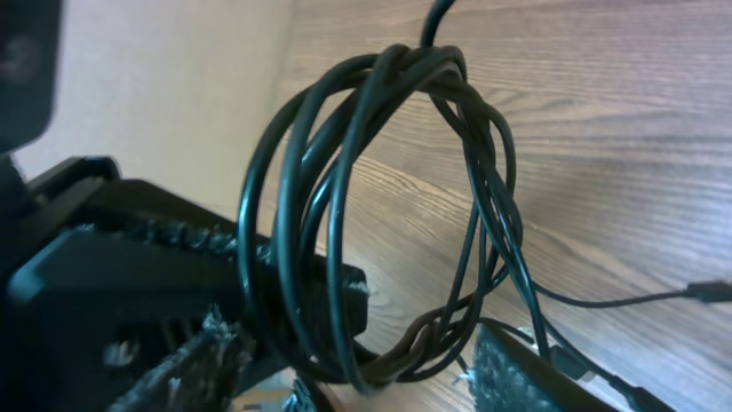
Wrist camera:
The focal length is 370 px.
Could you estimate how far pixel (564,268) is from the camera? 329 millimetres.
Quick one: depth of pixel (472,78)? 430 millimetres.
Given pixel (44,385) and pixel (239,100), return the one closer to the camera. Pixel (44,385).
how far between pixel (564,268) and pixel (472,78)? 233 millimetres.
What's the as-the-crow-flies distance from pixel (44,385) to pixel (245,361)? 42 millimetres.
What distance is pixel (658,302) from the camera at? 275 millimetres.
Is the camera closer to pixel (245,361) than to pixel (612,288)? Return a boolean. True
